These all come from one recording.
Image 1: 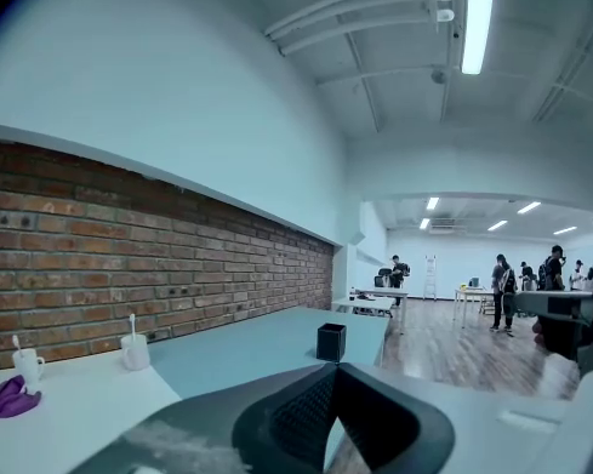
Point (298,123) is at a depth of 1.40 m.
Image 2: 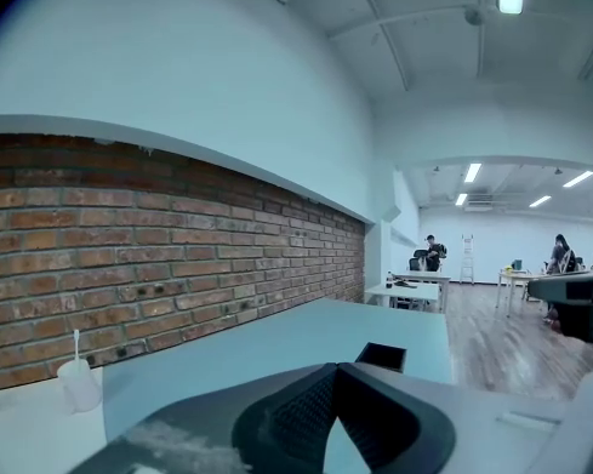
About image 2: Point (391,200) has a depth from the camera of 1.66 m.
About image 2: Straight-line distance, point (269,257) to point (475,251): 5.86 m.
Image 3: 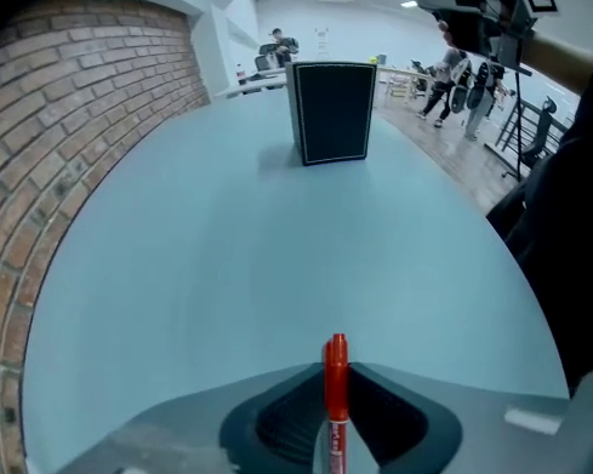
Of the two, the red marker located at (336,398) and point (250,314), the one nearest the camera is the red marker located at (336,398).
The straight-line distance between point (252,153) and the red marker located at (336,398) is 0.30 m.
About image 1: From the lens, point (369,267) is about 3.98 m away.
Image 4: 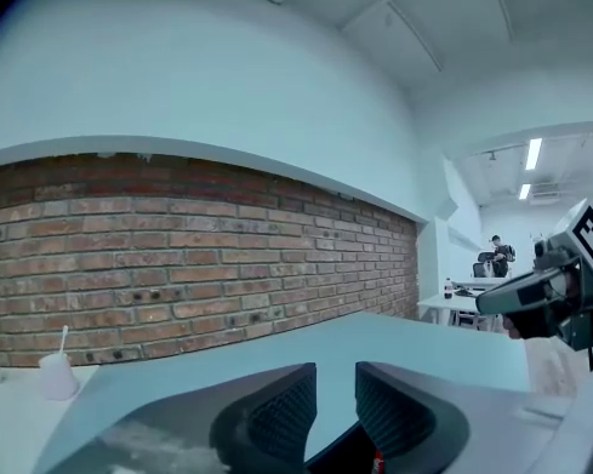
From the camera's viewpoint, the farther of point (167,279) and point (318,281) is point (318,281).
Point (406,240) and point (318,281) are 0.94 m apart.
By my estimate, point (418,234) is 1.36 m from the camera.
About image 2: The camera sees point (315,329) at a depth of 0.67 m.
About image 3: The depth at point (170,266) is 0.16 m.
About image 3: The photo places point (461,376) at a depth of 0.07 m.
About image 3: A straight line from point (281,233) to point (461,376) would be 0.18 m long.
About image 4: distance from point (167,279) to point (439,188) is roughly 1.80 m
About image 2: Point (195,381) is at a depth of 0.35 m.
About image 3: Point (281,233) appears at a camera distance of 0.16 m.
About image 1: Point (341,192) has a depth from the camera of 2.15 m.
